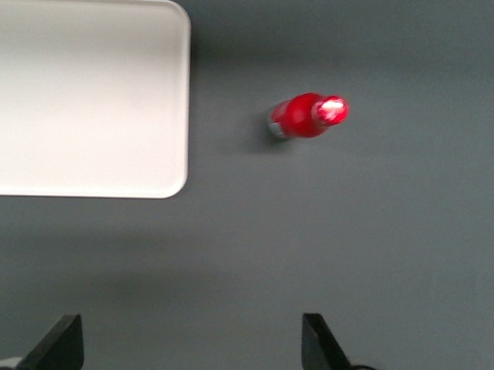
* **left-right and up-down from the gripper axis to the bottle:** 11 centimeters to the right, then 10 centimeters up
* **axial distance tip to the bottle:** 25 centimeters
